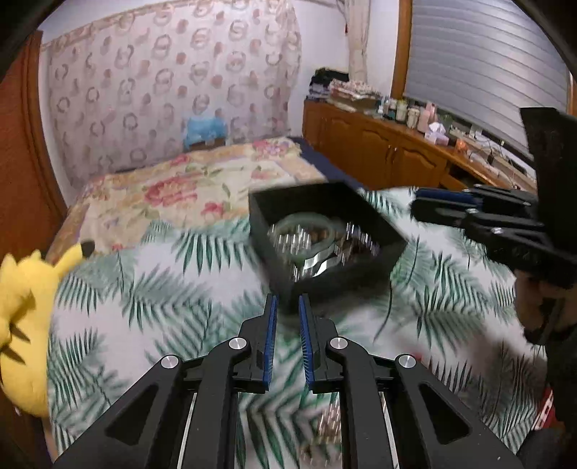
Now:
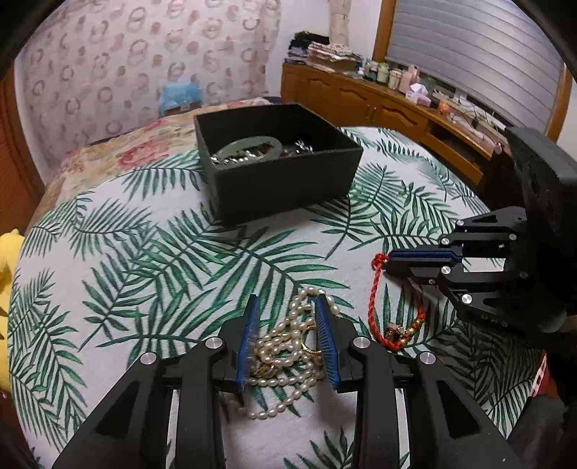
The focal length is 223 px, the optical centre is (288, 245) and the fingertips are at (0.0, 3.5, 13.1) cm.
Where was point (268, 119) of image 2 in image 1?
[316, 196]
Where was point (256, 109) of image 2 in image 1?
[306, 187]
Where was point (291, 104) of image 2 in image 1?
[337, 182]
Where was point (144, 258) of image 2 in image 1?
[212, 339]
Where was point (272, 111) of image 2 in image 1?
[320, 189]
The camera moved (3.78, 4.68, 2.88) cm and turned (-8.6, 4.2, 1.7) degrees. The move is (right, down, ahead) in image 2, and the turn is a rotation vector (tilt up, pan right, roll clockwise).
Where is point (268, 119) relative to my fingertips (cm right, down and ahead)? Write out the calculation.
Same point in image 1: (316, 196)
Lens distortion: too large to triangulate
Estimated depth ≈ 23.3 cm
Right of the camera ≈ -2.3 cm
Down from the camera ≈ -14.9 cm
From the fingertips = (right, down, depth) - fingertips = (-2.3, -14.9, 23.3) - (0.0, 3.5, 13.1) = (-2.3, -18.4, 10.2) cm
Between the fingers? no
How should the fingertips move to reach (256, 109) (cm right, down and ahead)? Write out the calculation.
Same point in image 1: (306, 187)
Lens distortion: too large to triangulate
Estimated depth ≈ 21.9 cm
Right of the camera ≈ -3.7 cm
Down from the camera ≈ -15.5 cm
From the fingertips = (right, down, depth) - fingertips = (-3.7, -15.5, 21.9) - (0.0, 3.5, 13.1) = (-3.7, -19.0, 8.8) cm
Between the fingers? no
